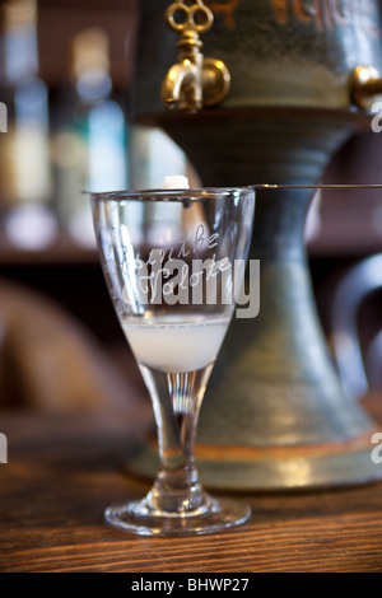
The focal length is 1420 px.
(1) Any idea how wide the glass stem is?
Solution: 16 mm
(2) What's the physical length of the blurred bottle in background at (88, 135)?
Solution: 278 mm
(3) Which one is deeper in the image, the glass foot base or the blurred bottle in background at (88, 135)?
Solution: the blurred bottle in background
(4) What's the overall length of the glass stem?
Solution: 65 mm
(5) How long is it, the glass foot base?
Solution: 65 mm
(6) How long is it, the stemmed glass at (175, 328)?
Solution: 151 mm
